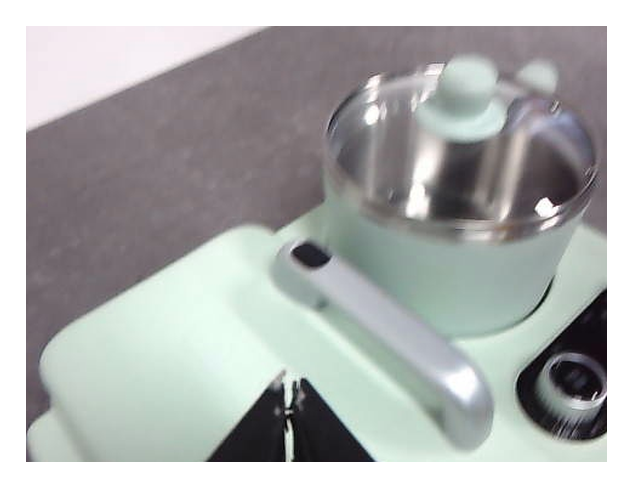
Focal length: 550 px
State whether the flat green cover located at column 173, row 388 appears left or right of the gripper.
Left.
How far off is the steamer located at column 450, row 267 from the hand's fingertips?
About 195mm.
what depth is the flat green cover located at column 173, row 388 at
About 289mm.
